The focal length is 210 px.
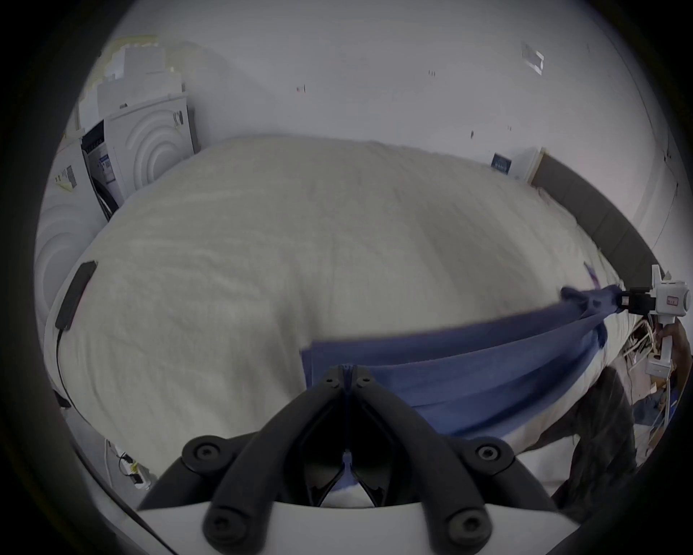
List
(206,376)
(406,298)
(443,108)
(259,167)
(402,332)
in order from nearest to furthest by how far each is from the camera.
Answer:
(206,376), (402,332), (406,298), (259,167), (443,108)

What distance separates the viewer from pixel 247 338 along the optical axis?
180mm

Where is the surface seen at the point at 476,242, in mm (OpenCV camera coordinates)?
(249, -68, 340)

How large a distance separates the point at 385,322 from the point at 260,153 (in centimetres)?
67.4

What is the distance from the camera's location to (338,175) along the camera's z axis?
453 millimetres

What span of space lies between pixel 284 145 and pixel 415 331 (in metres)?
0.774

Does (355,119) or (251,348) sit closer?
(251,348)

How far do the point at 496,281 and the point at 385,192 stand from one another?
0.285 metres

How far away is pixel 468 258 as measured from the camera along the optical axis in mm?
303

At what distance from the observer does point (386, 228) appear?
0.323 meters

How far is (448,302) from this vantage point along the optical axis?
0.784 feet

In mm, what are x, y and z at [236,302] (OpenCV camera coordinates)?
(-121, 26, 203)

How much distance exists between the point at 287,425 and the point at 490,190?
865 mm

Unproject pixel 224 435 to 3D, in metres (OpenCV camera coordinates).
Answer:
(-0.103, 0.132, 0.119)

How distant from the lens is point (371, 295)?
0.233m

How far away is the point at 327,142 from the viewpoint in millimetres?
742

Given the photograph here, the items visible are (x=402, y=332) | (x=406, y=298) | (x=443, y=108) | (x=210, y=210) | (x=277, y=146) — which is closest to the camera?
(x=402, y=332)

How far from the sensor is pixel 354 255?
0.897 ft

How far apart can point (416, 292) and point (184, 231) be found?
374 millimetres

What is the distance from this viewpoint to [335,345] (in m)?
0.189

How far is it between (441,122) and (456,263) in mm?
1053

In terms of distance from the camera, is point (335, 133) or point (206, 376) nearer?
point (206, 376)

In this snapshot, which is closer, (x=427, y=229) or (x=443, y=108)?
(x=427, y=229)
